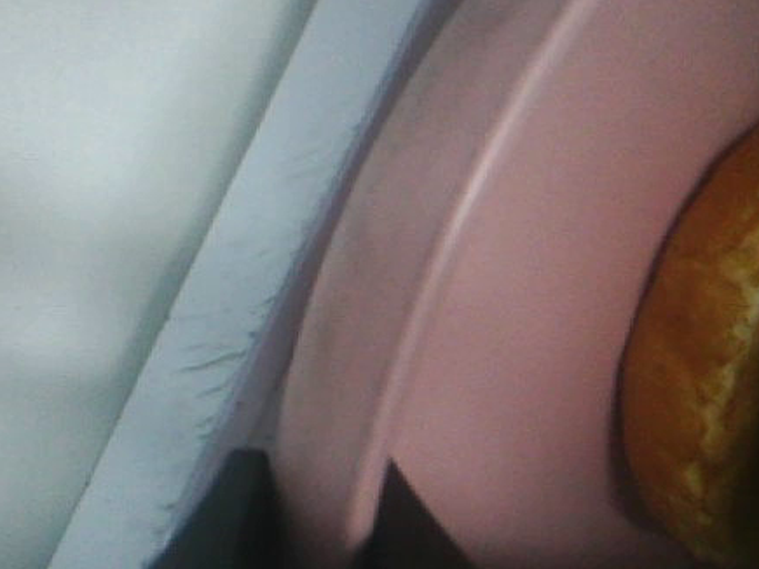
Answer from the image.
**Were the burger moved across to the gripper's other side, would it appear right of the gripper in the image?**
no

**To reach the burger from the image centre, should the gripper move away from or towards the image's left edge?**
away from

